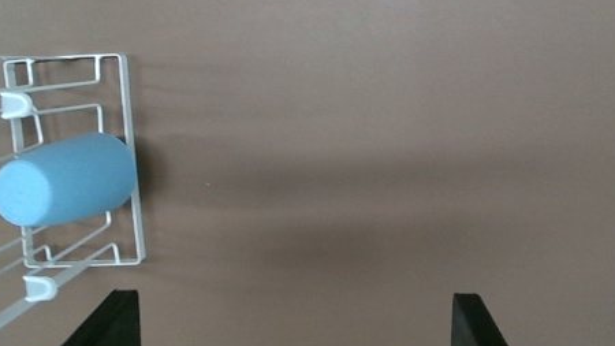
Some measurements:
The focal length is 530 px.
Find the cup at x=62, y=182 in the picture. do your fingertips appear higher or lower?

In the picture, the fingertips appear lower than the cup at x=62, y=182.

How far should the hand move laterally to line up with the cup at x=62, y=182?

Should be 21.0 centimeters left.

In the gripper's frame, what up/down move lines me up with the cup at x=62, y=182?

The gripper should go 2.7 centimeters down.

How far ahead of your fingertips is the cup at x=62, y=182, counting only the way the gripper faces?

Approximately 26.2 centimeters.

